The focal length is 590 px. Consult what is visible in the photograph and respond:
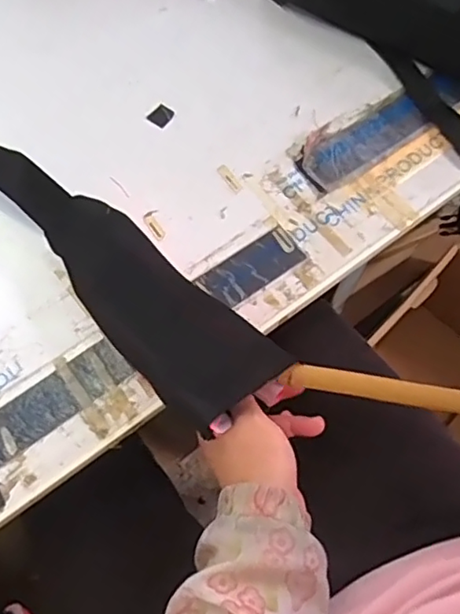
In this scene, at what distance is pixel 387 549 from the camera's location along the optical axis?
442mm

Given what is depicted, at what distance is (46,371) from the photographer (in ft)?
1.545

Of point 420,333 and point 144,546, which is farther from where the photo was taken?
point 420,333

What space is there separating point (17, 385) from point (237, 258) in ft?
0.670

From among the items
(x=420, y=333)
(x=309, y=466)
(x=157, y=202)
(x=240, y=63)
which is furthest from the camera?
(x=420, y=333)

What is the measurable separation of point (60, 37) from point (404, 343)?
872 mm

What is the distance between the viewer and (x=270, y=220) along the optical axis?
0.518m

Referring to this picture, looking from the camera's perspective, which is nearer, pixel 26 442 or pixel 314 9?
pixel 26 442

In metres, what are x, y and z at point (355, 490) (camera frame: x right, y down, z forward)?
(0.093, 0.135, 0.447)

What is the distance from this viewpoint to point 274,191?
0.527 meters

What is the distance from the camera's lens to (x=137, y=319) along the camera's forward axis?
45.5 cm

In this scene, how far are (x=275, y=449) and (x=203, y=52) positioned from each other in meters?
0.394

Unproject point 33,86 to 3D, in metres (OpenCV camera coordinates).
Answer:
(-0.193, -0.216, 0.568)

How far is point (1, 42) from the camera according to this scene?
1.918 feet

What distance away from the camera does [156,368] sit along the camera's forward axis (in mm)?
444

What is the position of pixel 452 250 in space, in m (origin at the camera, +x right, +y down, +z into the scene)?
(0.381, -0.097, 1.021)

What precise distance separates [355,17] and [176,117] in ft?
0.660

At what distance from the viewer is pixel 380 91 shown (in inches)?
22.16

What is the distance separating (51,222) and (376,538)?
1.133 ft

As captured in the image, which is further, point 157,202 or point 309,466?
point 157,202

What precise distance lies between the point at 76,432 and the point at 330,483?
0.640ft

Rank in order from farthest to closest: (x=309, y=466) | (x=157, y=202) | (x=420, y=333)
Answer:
1. (x=420, y=333)
2. (x=157, y=202)
3. (x=309, y=466)

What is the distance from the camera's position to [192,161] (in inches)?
21.05
